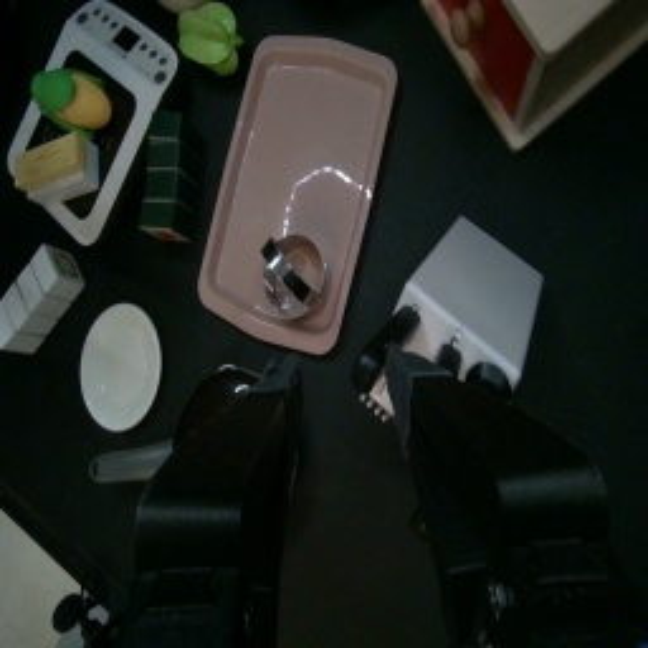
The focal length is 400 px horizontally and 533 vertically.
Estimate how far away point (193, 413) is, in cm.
34.0
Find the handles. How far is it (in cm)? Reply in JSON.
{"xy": [370, 363], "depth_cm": 17.2}
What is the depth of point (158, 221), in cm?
38.4
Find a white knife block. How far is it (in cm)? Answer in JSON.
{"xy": [474, 302], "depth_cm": 22.5}
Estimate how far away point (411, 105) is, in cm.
37.0
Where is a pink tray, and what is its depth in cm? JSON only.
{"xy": [294, 165], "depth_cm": 38.5}
